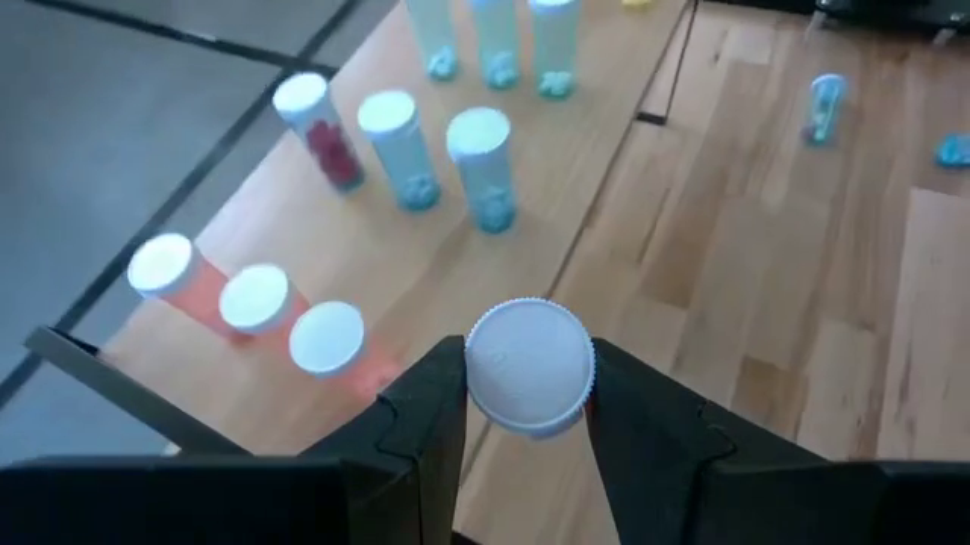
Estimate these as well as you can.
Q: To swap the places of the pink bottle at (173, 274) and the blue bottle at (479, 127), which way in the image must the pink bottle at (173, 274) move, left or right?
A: right
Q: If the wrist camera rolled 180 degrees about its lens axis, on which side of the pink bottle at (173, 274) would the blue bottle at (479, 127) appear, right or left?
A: left
